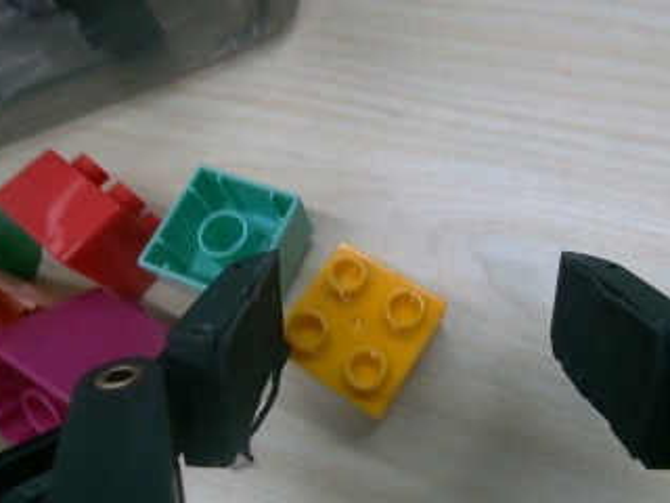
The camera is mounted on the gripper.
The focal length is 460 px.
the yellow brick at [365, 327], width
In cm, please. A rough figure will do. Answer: 3cm
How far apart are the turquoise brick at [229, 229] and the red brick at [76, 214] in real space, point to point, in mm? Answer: 36mm
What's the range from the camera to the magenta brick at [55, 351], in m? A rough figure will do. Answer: 0.10m
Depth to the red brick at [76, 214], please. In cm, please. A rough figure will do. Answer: 11cm
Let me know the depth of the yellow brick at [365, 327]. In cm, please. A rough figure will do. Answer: 11cm
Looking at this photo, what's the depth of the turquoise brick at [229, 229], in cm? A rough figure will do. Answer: 12cm
